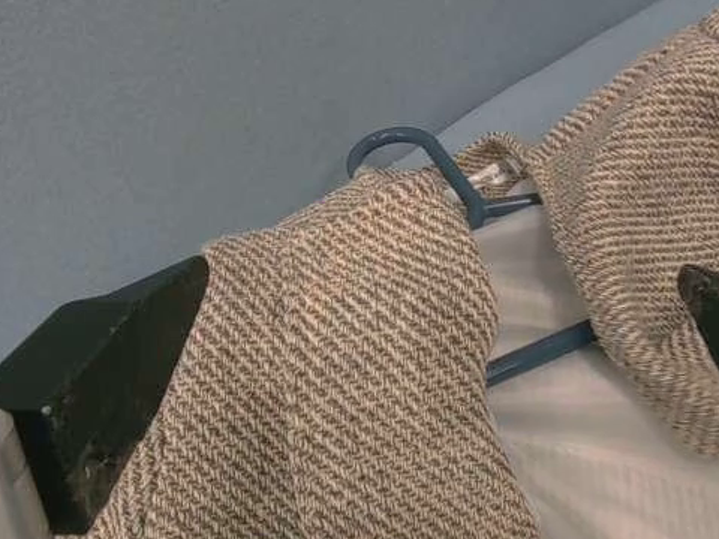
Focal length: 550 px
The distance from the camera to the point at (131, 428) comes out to 9.5 cm.
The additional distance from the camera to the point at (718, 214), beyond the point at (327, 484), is 4.8 cm.
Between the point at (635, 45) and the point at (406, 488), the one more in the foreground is the point at (406, 488).
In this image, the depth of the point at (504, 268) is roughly 24.1 cm.
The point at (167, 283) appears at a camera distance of 10.8 cm.
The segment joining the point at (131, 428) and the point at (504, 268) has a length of 18.2 cm.
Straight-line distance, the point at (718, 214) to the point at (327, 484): 18.9 cm.
